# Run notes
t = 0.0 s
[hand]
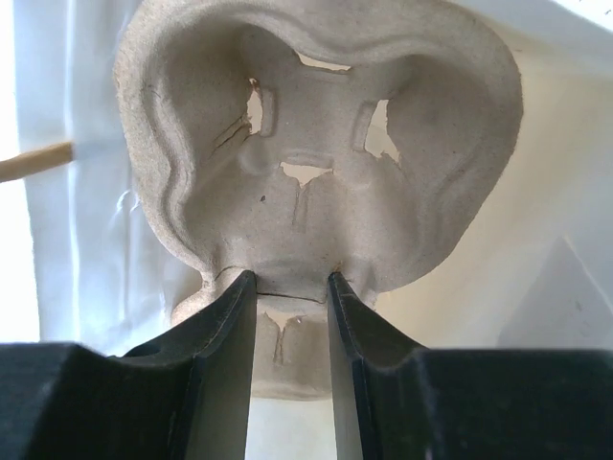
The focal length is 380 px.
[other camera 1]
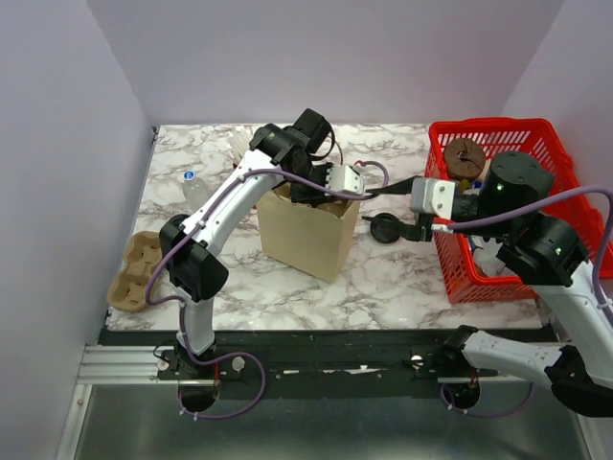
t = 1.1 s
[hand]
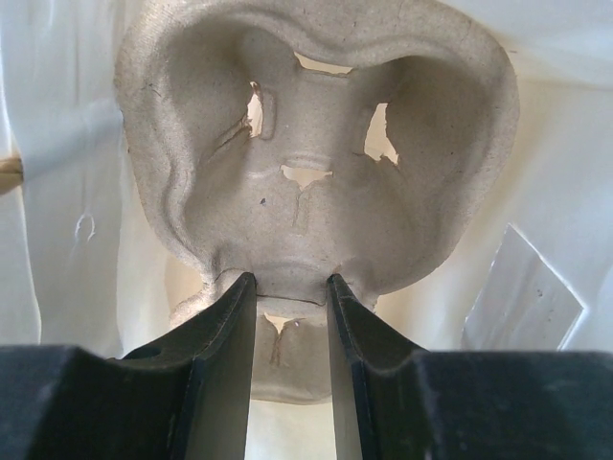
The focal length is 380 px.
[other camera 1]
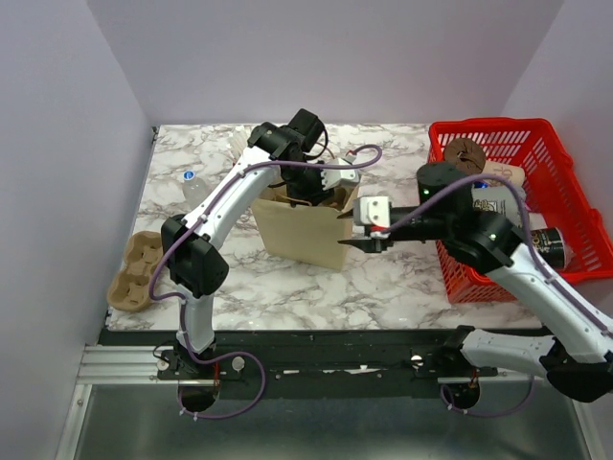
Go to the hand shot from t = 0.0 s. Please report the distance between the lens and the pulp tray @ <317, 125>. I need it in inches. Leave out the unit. 5.5
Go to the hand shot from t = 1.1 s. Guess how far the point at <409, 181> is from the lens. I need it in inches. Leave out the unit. 5.2
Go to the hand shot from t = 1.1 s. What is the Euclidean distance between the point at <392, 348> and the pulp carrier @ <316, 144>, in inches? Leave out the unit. 3.5
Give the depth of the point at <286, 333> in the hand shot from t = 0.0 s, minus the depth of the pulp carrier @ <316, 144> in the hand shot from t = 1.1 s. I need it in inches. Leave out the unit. 1.2
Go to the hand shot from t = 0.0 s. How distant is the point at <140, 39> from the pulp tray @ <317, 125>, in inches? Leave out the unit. 2.6
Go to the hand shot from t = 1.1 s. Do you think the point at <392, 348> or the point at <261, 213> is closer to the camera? point at <392, 348>
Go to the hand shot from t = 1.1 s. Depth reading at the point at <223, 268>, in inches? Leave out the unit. 5.7
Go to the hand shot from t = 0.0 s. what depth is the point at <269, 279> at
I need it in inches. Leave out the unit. 5.7
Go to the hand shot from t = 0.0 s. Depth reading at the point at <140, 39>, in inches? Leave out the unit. 3.6
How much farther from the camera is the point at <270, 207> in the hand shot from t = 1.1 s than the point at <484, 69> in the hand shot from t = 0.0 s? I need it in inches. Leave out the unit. 2.1
